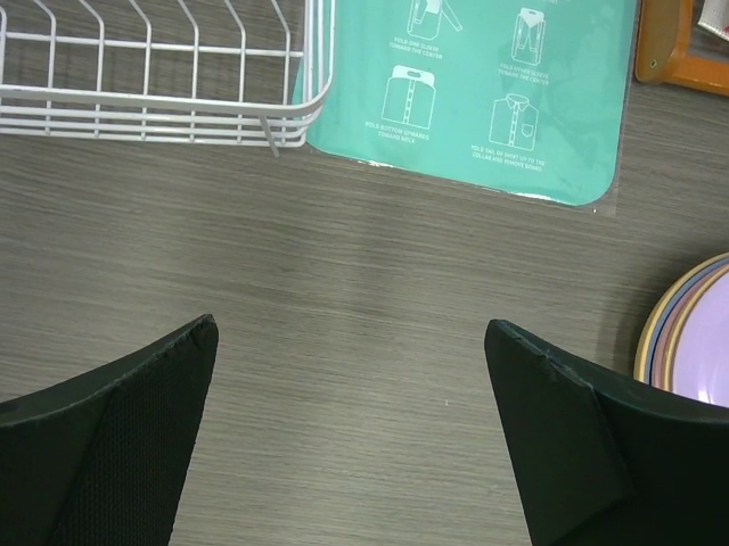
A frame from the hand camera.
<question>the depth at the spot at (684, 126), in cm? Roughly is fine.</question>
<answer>~35 cm</answer>
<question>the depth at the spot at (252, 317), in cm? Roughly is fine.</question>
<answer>~31 cm</answer>
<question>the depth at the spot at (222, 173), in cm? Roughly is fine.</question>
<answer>~31 cm</answer>
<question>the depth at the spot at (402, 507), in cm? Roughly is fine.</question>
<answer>~31 cm</answer>
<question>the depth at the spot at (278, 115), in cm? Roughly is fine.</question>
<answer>~21 cm</answer>
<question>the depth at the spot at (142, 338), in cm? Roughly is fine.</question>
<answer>~30 cm</answer>
